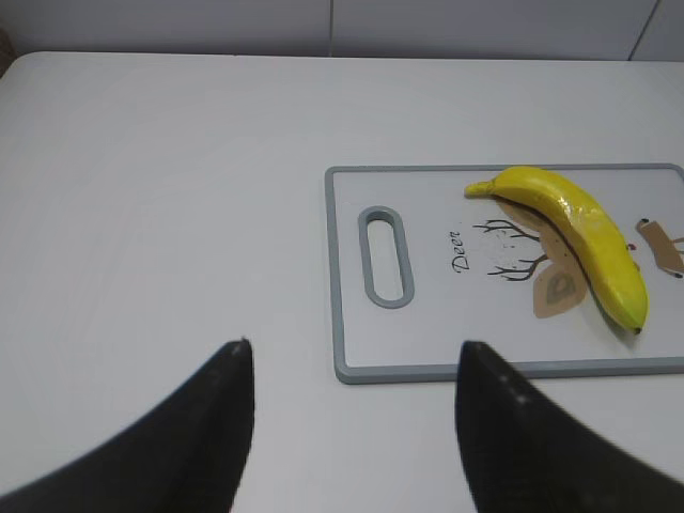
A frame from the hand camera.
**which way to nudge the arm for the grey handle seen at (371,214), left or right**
Right, no doubt.

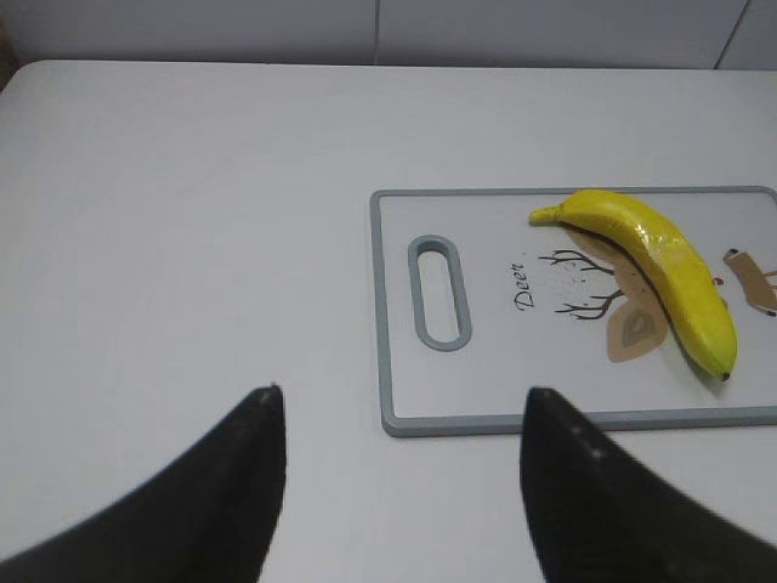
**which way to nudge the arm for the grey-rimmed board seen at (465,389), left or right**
Right, no doubt.

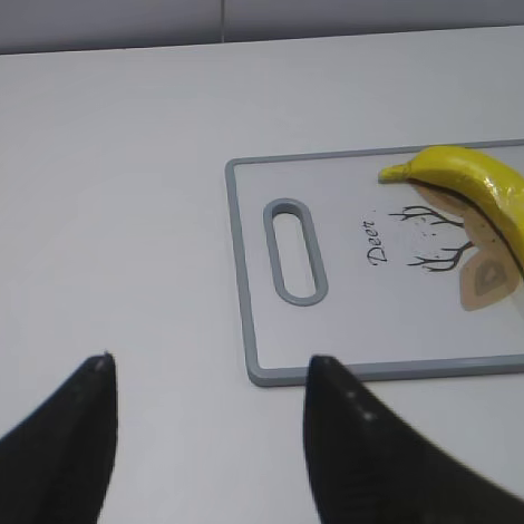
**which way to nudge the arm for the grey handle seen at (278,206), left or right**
Right, no doubt.

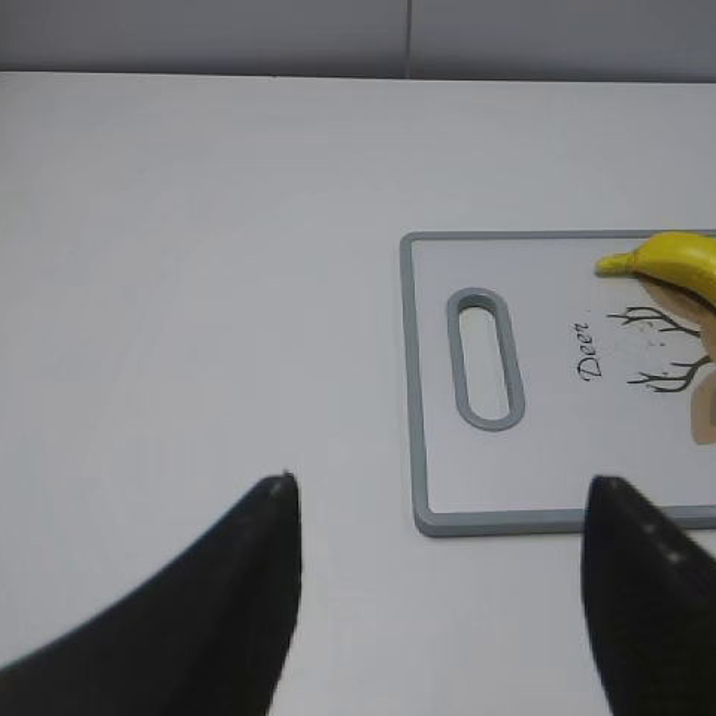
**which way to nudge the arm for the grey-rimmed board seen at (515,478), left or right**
Right, no doubt.

